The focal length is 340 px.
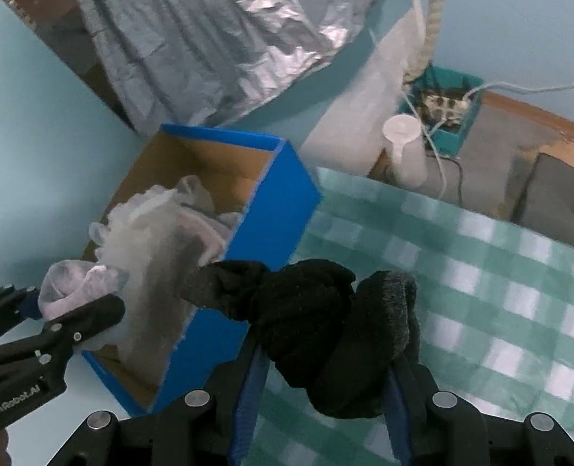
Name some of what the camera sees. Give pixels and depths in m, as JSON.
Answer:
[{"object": "power strip", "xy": [443, 107], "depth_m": 1.104}, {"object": "green-and-white checked tablecloth", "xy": [552, 308], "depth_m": 0.240}, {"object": "grey cushion", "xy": [568, 211], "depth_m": 0.633}, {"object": "box", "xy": [275, 205], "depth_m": 0.327}]

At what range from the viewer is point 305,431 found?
0.290 metres

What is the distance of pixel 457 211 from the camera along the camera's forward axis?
0.324 m

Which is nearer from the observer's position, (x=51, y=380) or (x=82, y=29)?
(x=51, y=380)

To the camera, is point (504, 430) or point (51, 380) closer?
point (504, 430)

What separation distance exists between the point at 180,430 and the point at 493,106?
4.834ft

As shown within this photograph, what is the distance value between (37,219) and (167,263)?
0.284 m

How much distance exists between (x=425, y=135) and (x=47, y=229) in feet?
3.339

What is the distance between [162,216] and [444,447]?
13.54 inches

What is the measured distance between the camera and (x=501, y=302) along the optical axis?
0.877ft

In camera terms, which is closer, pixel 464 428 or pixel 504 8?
pixel 464 428

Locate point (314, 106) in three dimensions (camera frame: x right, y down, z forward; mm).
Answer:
(64, -321, 808)

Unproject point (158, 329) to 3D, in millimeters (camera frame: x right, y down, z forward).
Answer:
(-134, 97, 318)

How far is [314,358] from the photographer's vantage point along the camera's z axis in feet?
0.304

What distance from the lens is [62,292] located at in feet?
0.554

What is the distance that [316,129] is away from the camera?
0.854 metres

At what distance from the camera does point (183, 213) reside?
0.310 metres

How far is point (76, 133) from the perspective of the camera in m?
0.409
